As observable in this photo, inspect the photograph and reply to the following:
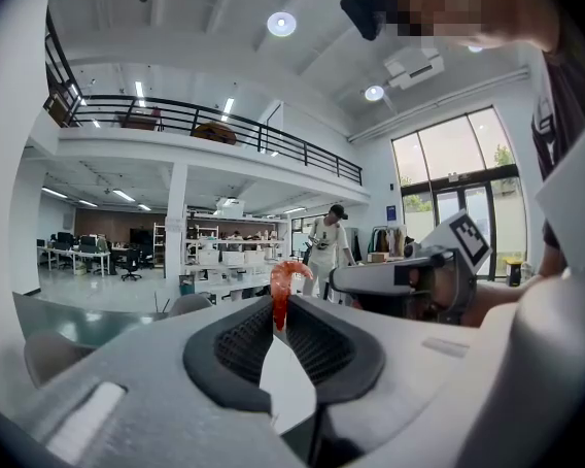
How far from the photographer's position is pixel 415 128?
3.712 metres

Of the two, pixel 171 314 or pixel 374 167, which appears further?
pixel 374 167

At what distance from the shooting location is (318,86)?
359.0cm

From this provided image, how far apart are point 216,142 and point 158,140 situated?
95.1 cm

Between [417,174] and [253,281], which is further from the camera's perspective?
[417,174]

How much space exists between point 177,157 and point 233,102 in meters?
3.672

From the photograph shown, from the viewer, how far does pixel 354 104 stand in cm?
423.0

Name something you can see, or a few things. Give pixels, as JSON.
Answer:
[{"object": "shrimp", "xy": [282, 281]}]

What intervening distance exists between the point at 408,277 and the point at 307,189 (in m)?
3.521

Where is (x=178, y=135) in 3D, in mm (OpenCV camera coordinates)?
(-1772, -1525, 1793)

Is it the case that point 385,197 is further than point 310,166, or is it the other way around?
point 385,197

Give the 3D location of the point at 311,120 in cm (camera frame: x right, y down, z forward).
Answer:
(64.2, -351.5, 410.7)

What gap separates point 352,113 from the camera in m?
4.704

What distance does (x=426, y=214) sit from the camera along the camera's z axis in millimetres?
3871

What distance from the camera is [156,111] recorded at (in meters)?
1.757

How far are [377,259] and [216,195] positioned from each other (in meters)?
4.925

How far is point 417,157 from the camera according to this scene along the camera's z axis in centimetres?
391.8

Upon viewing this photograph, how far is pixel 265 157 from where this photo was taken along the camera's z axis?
8.833ft
